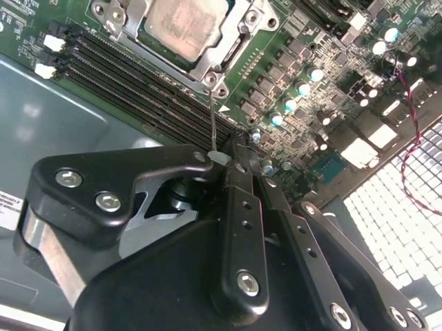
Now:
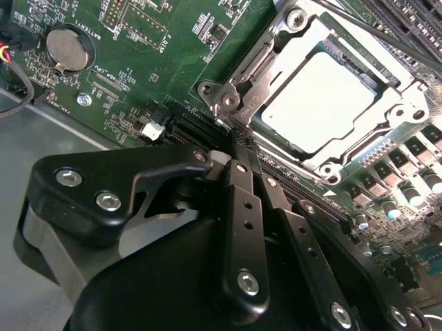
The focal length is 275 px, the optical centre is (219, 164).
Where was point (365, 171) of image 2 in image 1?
[247, 82]
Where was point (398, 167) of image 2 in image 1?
[270, 74]
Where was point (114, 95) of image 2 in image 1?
[23, 20]
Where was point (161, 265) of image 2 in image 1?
on the gripper
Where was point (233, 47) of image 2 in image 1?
out of view
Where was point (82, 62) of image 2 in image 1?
out of view
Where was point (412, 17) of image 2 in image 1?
out of view
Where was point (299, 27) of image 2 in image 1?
out of view
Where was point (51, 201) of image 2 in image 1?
on the gripper
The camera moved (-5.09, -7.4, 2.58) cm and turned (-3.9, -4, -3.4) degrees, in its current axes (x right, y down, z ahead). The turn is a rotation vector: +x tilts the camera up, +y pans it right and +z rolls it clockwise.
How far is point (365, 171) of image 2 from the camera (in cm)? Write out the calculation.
Match in image 1: (247, 82)
Lens distortion: small
Without the rotation = (247, 82) rotated by (3.9, 4, 3.4) degrees = (273, 63)
Parallax in y = 63 − 171 = -108 px
Pixels from centre = 63 − 164 = -101 px
Depth = (focal length × move down − pixels from centre × move ahead) / parallax = (275 × (-7.4) − (-101) × 2.58) / (-108) = (-2035 − (-260.58)) / (-108) = -1774.42 / (-108) = 16.4 cm
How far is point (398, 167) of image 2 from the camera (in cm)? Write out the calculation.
Match in image 1: (270, 74)
Lens distortion: small
Without the rotation = (270, 74) rotated by (3.9, 4, 3.4) degrees = (298, 55)
Parallax in y = 55 − 167 = -112 px
Pixels from centre = 55 − 164 = -109 px
Depth = (focal length × move down − pixels from centre × move ahead) / parallax = (275 × (-7.4) − (-109) × 2.58) / (-112) = (-2035 − (-281.22)) / (-112) = -1753.78 / (-112) = 15.7 cm
